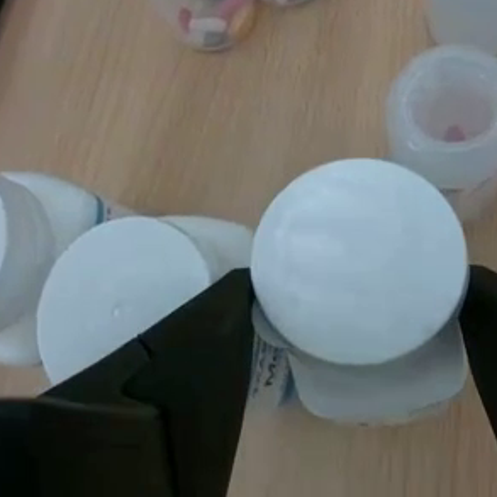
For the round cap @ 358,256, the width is 1.5 in.
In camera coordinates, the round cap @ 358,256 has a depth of 3.9 in.
